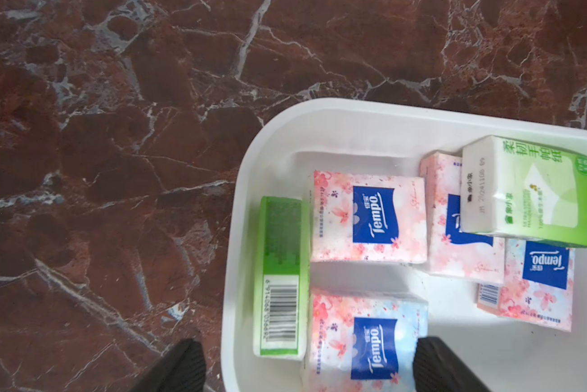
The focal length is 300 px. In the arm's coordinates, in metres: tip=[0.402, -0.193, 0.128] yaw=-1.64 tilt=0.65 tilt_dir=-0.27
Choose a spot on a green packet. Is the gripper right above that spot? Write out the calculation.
Green packet: at (281, 283)
Going straight down, the gripper lands at: (291, 309)
Gap right in the picture ≈ -0.005 m
Gap up in the picture ≈ 0.012 m
Picture right, in the arm's axes = (cos(yaw), sin(yaw)) = (cos(-1.64), sin(-1.64)) = (-0.069, -0.998)
Picture up, in the arm's axes = (-sin(yaw), cos(yaw)) = (0.998, -0.069)
Move = gap right × picture right + gap up × picture up = -0.005 × (-0.069, -0.998) + 0.012 × (0.998, -0.069) = (0.012, 0.004) m
New position = tip + move = (0.402, -0.193) + (0.012, 0.004) = (0.414, -0.189) m
Length of the move = √(0.012² + 0.004²) = 0.013 m
Lined up (within 0.02 m)? 0.013 < 0.02, so yes
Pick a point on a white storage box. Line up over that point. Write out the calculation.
White storage box: at (584, 383)
Going straight down, the gripper lands at: (291, 309)
Gap right in the picture ≈ 0.183 m
Gap up in the picture ≈ -0.049 m
Picture right, in the arm's axes = (cos(yaw), sin(yaw)) = (cos(-1.64), sin(-1.64)) = (-0.069, -0.998)
Picture up, in the arm's axes = (-sin(yaw), cos(yaw)) = (0.998, -0.069)
Move = gap right × picture right + gap up × picture up = 0.183 × (-0.069, -0.998) + (-0.049) × (0.998, -0.069) = (-0.062, -0.179) m
New position = tip + move = (0.402, -0.193) + (-0.062, -0.179) = (0.340, -0.372) m
Length of the move = √((-0.062)² + (-0.179)²) = 0.189 m
Lined up before the move (within 0.02 m)? 0.189 ≥ 0.02, so no
